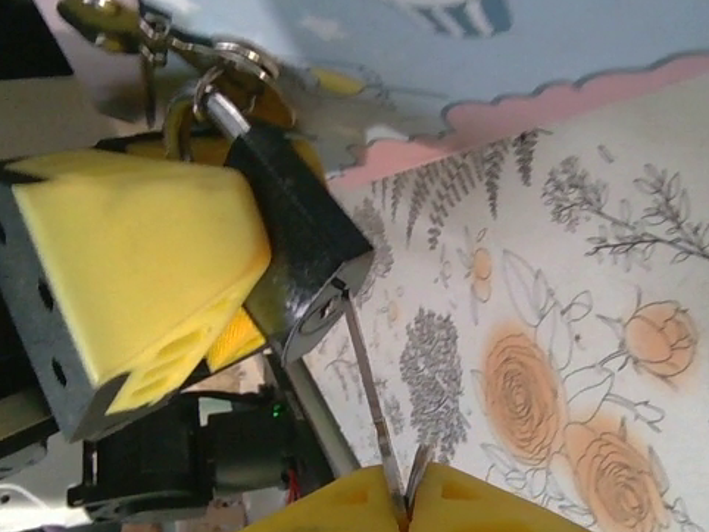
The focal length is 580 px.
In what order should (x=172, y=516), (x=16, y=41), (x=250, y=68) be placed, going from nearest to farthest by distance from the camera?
(x=250, y=68) → (x=16, y=41) → (x=172, y=516)

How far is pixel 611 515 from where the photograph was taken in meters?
0.132

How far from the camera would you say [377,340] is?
27.9cm

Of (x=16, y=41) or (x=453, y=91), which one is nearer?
(x=453, y=91)

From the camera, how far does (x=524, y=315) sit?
0.163m

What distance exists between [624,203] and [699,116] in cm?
2.5

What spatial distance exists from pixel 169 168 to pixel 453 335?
13.8 centimetres

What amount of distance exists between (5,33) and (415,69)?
111 millimetres

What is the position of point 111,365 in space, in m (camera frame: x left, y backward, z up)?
(0.037, -0.091, -0.015)

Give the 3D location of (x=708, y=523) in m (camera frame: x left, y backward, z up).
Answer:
(-0.070, -0.106, -0.051)

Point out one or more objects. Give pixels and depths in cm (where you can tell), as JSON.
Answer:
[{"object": "small dark padlock", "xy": [299, 228], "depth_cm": 8.8}, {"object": "thin metal key", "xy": [374, 397]}, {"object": "pastel cartoon tin", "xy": [539, 13]}]

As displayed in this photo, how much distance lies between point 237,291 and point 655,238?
0.086 m

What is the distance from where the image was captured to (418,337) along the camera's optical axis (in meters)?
0.233

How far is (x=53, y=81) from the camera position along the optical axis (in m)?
0.149

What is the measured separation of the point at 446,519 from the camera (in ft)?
0.232

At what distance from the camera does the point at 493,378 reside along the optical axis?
0.590 ft

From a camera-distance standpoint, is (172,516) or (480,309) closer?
(480,309)

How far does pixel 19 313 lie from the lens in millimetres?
109
